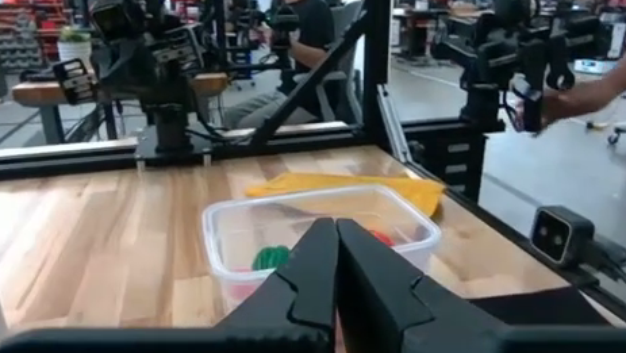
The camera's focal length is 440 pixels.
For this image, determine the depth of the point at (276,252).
About 0.374 m.
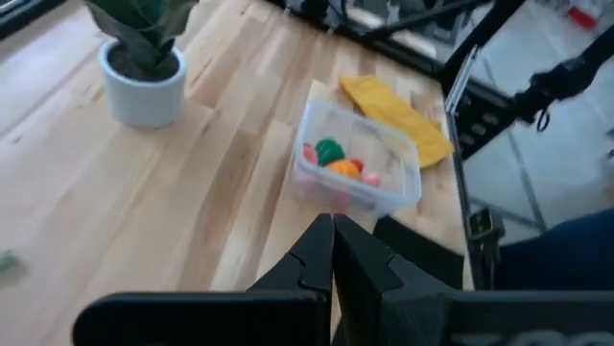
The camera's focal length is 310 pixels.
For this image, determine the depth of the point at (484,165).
About 2.268 m.
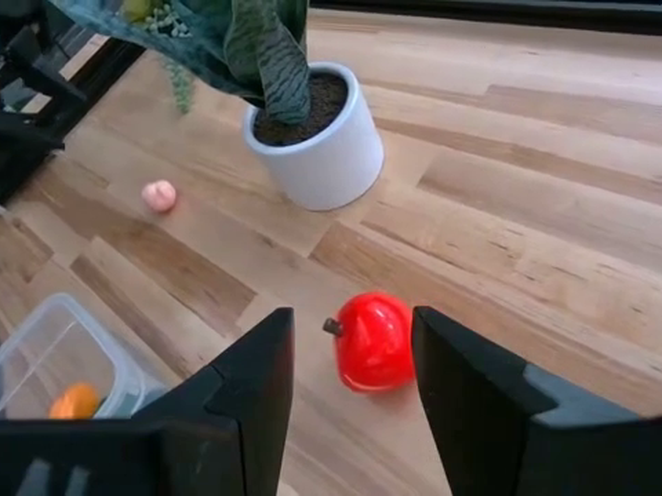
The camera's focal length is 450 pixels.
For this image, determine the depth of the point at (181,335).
About 0.366 m.
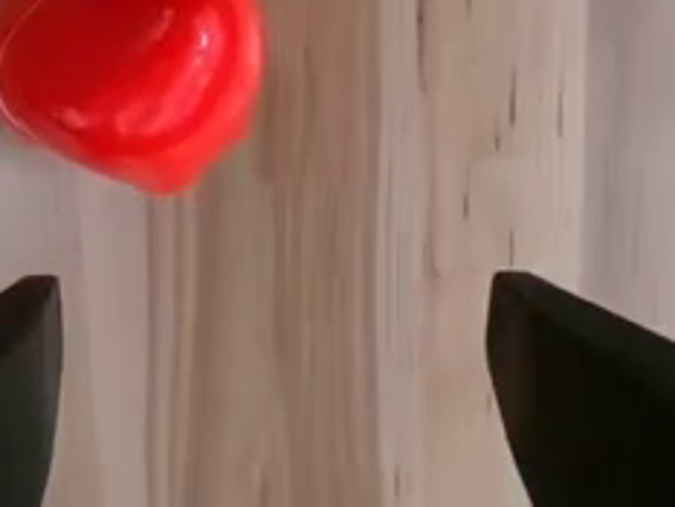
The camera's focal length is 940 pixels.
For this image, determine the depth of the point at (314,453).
About 0.265 m.
